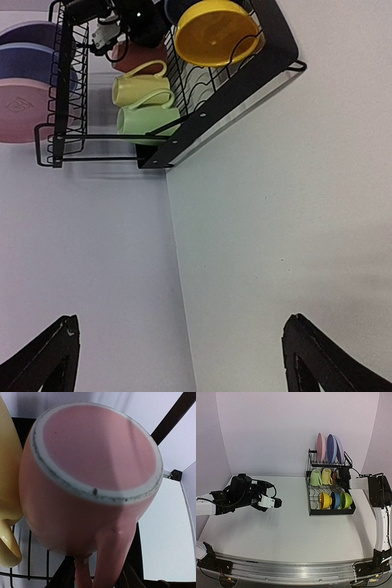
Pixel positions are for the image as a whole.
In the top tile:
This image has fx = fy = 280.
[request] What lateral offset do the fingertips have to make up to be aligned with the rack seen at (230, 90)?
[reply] 5.6 cm to the right
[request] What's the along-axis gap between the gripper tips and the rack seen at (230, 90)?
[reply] Approximately 26.5 cm
